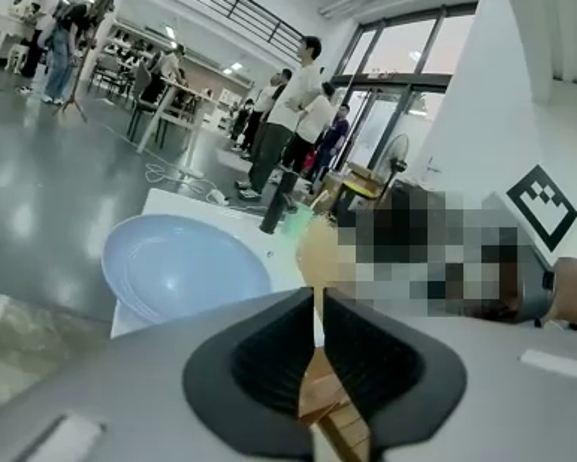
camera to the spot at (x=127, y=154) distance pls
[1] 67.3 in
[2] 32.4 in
1
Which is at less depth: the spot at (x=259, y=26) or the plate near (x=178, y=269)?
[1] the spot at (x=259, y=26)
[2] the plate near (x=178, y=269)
2
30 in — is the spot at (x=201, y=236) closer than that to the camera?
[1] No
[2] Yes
2
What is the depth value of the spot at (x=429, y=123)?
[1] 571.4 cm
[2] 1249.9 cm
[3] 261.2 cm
3
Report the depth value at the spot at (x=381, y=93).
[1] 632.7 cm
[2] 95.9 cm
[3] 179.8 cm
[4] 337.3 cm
4
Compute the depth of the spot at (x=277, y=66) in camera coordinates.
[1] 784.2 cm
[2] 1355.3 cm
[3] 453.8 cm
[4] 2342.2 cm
3
